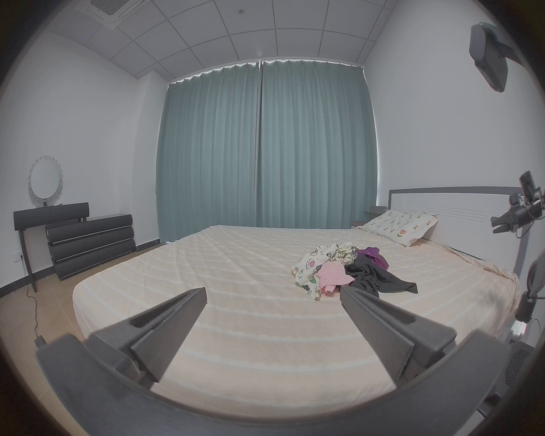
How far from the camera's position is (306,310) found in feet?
1.21

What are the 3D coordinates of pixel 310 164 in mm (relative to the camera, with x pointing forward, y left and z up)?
(1756, -477, 673)

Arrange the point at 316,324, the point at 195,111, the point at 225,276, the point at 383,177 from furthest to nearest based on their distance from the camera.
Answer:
the point at 195,111, the point at 383,177, the point at 225,276, the point at 316,324

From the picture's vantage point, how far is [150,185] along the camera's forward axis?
1859 mm

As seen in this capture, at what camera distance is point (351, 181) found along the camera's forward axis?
174.9 centimetres

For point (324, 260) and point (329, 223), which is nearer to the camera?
point (324, 260)

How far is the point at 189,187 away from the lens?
1927 mm

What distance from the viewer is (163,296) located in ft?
1.21

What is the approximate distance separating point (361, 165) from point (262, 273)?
190.6 centimetres

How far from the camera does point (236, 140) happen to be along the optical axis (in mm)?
1794

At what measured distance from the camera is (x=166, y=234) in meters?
2.05

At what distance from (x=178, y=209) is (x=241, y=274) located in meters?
1.95

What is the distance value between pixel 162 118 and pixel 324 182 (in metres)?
2.79

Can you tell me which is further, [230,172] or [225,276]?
[230,172]

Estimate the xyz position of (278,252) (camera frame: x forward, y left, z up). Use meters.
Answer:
(0.829, -0.035, -0.195)

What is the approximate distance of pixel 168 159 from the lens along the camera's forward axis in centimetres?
190.3

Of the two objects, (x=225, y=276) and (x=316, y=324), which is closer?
(x=316, y=324)

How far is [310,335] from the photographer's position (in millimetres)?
277

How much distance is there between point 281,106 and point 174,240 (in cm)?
251.8

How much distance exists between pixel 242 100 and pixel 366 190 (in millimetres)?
2112

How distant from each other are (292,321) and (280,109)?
2.20 metres

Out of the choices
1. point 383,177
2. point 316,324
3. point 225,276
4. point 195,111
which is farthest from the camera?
point 195,111

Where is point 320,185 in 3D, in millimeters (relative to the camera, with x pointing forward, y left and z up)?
(1778, -602, 410)
